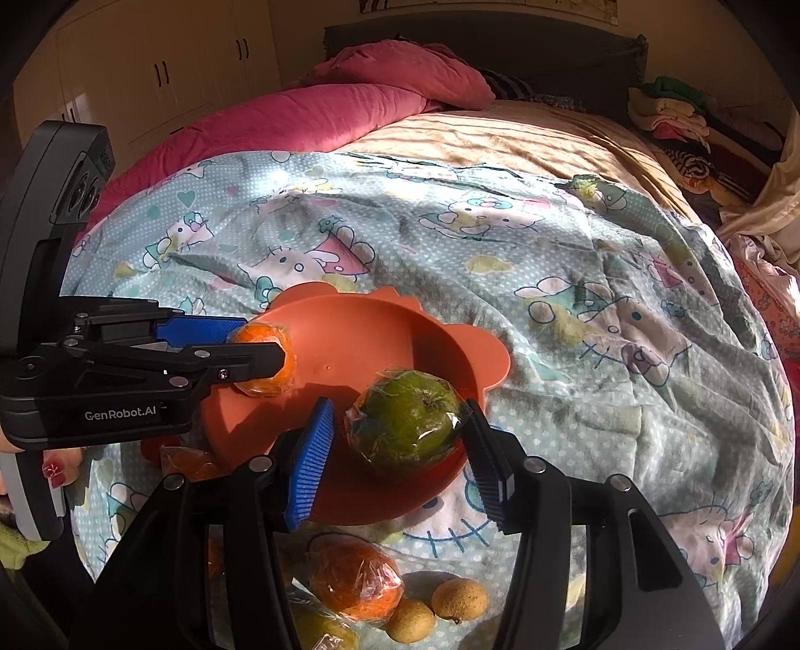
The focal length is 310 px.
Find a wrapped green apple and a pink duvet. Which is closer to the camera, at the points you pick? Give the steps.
Wrapped green apple: at (404, 422), depth ~ 9.8 cm
Pink duvet: at (280, 125), depth ~ 43.5 cm
Comparison: 9.8 < 43.5
Closer to the camera: wrapped green apple
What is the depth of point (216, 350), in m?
0.117
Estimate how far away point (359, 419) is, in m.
0.105
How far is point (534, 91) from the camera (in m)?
1.118
